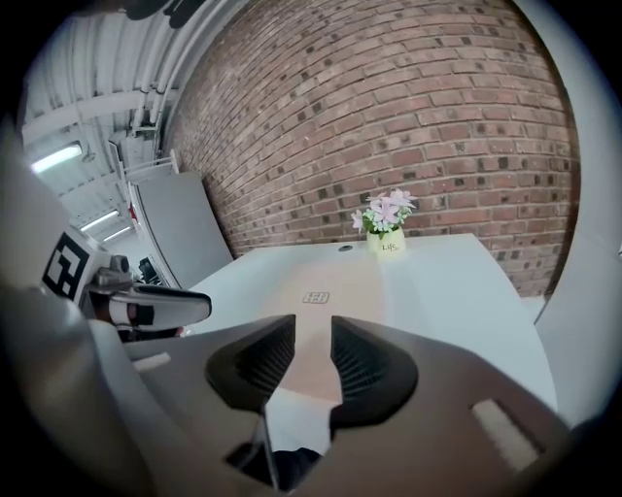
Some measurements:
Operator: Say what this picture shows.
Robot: A wrist-camera view of a robot gripper with black fingers over a white table, with a small pot of flowers near a brick wall.
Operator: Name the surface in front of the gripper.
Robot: A white table
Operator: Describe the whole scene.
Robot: A gripper with two black ribbed fingers reaches over a white table that has a small pale yellow pot of pink and white flowers at its far edge. A brick wall stands behind the table. On the left, part of another robotic device with a black-and-white square marker is visible, below a white ceiling with pipes and lights.
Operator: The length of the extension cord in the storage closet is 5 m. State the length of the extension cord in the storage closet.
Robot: 5 m
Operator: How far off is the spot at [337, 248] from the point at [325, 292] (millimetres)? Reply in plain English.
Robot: A straight line from the point at [325, 292] to the spot at [337, 248] would be 349 millimetres long.
